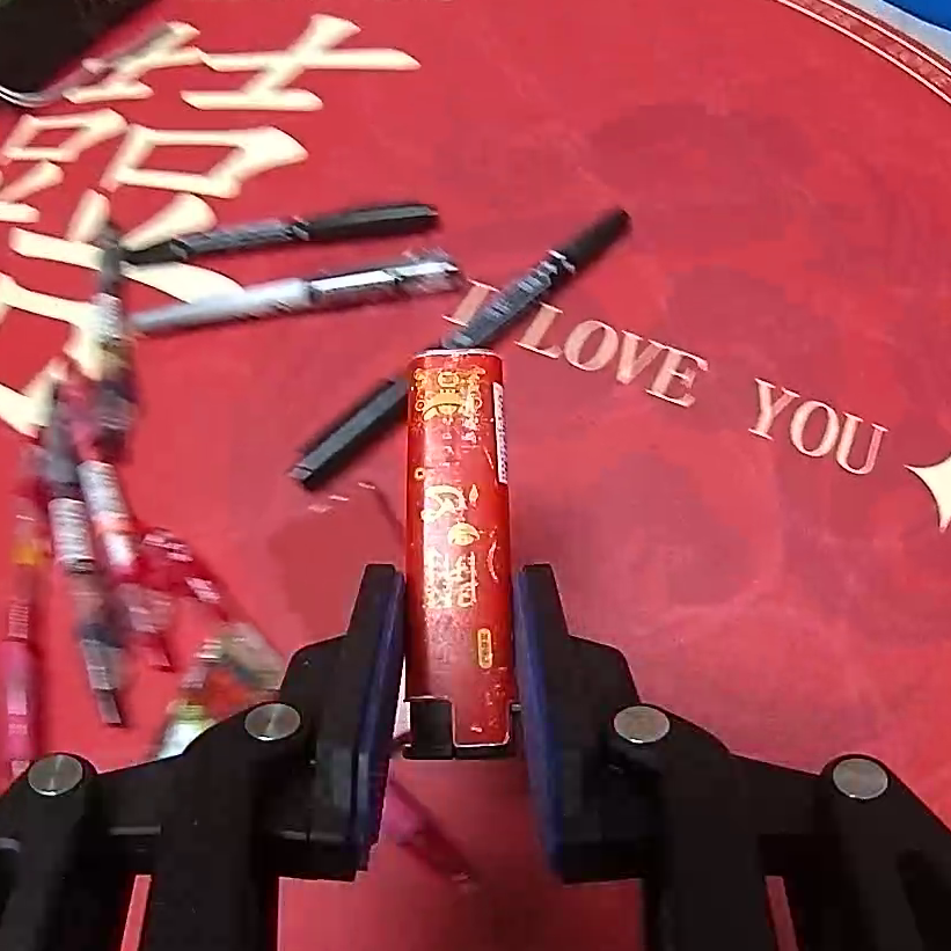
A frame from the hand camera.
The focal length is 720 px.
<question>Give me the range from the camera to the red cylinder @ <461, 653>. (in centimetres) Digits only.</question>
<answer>10.8</answer>
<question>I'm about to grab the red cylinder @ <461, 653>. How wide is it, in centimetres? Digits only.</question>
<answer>1.8</answer>
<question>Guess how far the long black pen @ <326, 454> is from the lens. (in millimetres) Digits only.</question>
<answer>209</answer>
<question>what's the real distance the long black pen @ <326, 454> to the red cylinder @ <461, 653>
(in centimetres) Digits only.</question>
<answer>11.1</answer>
